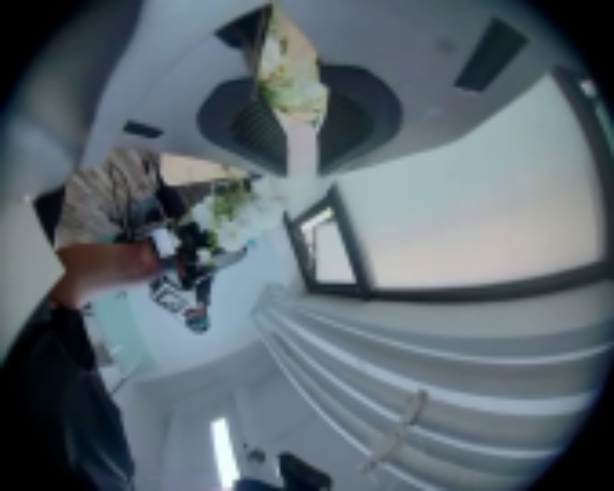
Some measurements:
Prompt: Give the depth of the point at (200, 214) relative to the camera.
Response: Approximately 0.19 m.

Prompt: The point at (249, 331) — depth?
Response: Approximately 2.09 m.

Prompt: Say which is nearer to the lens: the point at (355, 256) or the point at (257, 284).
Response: The point at (355, 256).

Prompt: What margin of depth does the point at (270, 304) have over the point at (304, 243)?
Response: Approximately 0.48 m.

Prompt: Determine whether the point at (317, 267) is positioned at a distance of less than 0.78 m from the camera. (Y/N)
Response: N.

